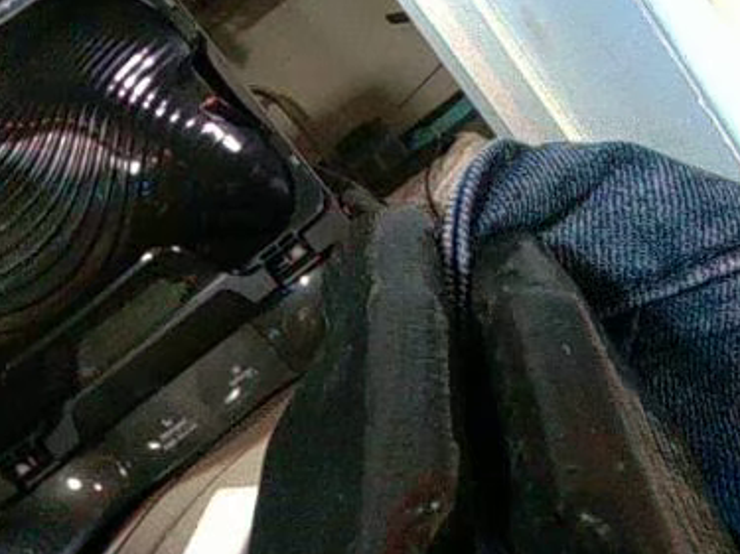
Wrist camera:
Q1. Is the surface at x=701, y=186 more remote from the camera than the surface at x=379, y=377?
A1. Yes

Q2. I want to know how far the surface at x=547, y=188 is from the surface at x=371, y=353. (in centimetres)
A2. Around 4.4 cm

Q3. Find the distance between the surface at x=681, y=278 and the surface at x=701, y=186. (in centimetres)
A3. Around 1.4 cm

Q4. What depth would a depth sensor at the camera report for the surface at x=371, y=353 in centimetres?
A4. Around 6.9 cm

